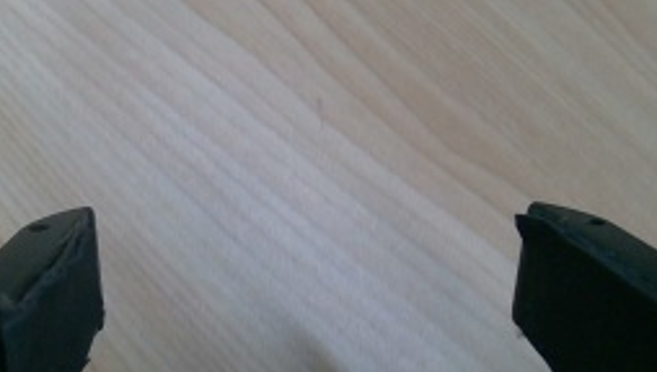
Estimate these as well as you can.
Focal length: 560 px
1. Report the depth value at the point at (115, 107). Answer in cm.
13.8 centimetres.
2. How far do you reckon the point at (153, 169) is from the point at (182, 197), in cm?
1.0 centimetres.
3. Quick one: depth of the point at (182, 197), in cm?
13.5 centimetres.
